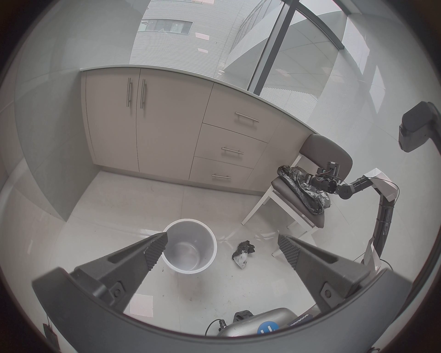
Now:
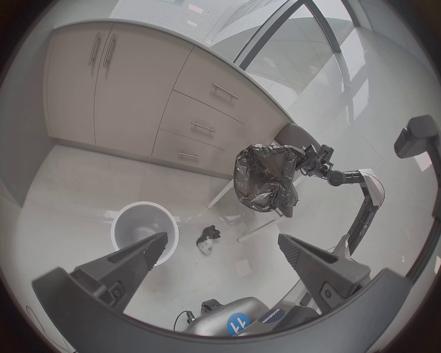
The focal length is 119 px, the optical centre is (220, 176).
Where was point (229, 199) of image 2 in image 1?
[262, 216]
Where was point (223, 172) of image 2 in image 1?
[254, 189]
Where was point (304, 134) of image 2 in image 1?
[326, 143]
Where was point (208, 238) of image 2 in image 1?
[243, 252]
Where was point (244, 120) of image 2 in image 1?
[267, 140]
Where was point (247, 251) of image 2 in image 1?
[282, 265]
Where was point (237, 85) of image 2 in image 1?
[256, 110]
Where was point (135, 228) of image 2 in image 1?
[176, 242]
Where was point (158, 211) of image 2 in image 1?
[199, 226]
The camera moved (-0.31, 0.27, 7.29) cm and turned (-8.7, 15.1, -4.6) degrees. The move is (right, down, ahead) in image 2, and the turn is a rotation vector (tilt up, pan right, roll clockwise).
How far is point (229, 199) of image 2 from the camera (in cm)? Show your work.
Match in image 1: (262, 216)
Lens distortion: small
Without the rotation = (262, 216) rotated by (8.7, -15.1, 4.6) degrees = (226, 197)
Shift in x = 226 - 229 = -3 px, too small to triangulate
Depth by eye ~ 103.9 cm
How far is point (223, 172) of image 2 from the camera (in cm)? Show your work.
Match in image 1: (254, 189)
Lens distortion: small
Without the rotation = (254, 189) rotated by (8.7, -15.1, 4.6) degrees = (221, 172)
Shift in x = 221 - 223 = -2 px, too small to triangulate
Depth by eye ~ 102.8 cm
